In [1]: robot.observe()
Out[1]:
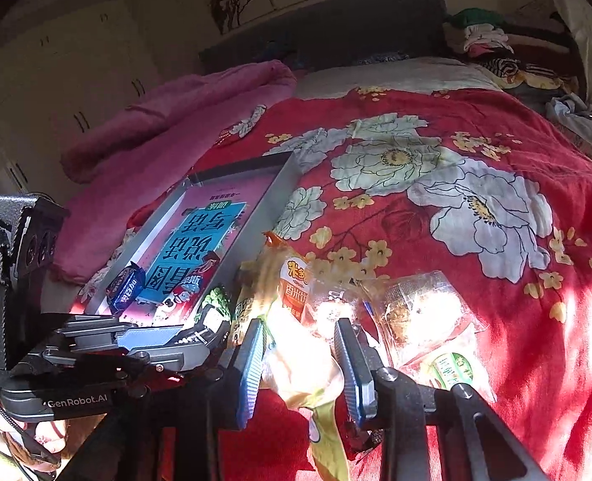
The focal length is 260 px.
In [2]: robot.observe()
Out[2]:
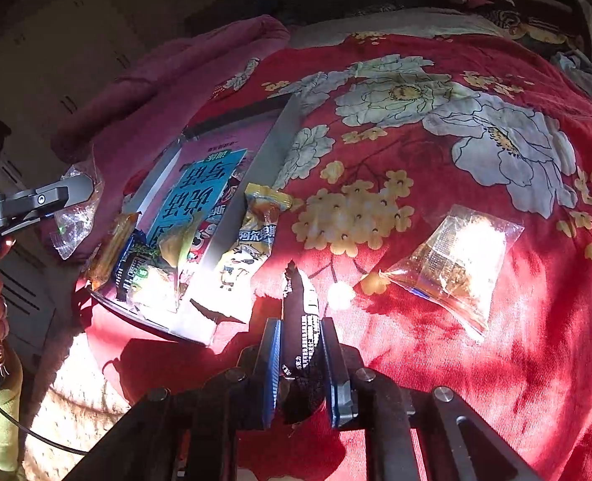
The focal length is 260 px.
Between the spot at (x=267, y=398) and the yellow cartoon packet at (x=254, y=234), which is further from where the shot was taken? yellow cartoon packet at (x=254, y=234)
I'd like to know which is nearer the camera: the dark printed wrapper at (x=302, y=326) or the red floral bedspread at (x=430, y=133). dark printed wrapper
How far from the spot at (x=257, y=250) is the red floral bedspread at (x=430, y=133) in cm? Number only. 16.5
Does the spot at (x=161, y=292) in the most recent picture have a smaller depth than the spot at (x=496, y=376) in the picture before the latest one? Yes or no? no
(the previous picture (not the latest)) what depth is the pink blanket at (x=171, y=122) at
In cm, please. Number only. 73.3
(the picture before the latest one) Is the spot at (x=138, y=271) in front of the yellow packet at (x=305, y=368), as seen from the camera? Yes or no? no
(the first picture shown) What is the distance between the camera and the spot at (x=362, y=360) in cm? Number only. 7.8
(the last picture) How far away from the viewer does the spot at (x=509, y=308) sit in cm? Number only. 9.5
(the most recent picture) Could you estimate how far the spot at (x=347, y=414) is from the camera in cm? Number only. 6.2
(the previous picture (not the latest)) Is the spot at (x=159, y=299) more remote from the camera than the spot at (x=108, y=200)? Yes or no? no
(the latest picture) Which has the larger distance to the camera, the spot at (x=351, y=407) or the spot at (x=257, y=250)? spot at (x=257, y=250)
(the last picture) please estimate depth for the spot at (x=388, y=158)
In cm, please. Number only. 18.1
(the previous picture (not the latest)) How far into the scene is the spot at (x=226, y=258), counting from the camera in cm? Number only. 21.6
